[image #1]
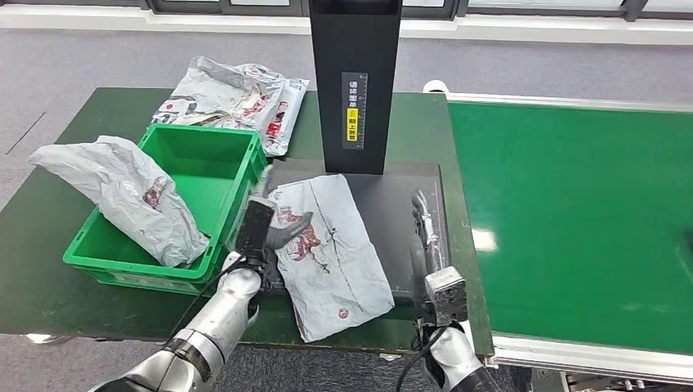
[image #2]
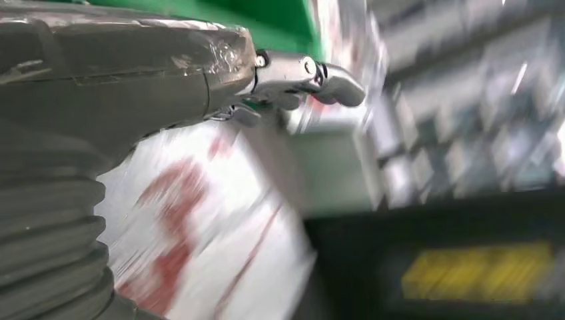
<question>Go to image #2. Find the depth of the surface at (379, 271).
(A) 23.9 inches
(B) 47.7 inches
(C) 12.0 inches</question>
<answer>C</answer>
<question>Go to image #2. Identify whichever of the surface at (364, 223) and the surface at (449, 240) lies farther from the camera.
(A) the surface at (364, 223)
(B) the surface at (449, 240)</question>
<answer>A</answer>
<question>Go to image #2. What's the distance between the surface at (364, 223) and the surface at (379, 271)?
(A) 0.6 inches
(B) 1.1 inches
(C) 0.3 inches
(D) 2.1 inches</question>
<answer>D</answer>
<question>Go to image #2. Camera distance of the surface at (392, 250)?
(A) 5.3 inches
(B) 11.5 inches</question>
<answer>B</answer>
